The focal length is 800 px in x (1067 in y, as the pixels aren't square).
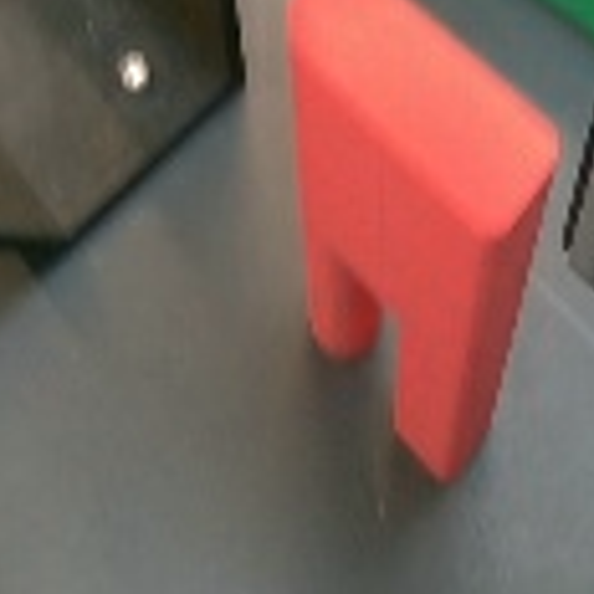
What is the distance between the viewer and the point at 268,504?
9.26 inches

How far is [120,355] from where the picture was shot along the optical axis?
0.839ft

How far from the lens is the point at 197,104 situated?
28.2 cm

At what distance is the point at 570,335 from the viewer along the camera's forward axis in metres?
0.247

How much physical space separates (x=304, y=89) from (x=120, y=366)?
0.110 meters

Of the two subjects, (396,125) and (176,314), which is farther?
(176,314)

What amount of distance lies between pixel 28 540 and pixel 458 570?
120 mm

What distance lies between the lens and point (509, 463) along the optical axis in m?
0.234

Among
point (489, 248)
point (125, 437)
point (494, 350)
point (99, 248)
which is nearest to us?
point (489, 248)

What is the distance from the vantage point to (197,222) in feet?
0.894

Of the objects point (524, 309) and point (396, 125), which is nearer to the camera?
point (396, 125)

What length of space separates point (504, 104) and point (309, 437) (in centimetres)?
11.1

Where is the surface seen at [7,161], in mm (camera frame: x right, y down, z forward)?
(-97, -35, 276)

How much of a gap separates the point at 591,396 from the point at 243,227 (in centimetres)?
11.9

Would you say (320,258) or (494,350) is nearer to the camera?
(494,350)

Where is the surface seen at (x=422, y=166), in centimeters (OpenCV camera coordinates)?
(2.4, -1.9, 15.3)

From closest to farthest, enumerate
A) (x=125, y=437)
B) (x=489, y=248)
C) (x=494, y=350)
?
(x=489, y=248) → (x=494, y=350) → (x=125, y=437)

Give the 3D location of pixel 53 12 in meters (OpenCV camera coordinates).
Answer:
(-0.091, -0.080, 0.303)

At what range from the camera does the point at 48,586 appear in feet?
0.758

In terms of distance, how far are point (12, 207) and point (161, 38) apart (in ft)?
0.242

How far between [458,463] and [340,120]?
3.74 inches

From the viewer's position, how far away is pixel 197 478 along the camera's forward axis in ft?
0.786

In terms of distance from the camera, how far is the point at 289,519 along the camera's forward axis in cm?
23.3
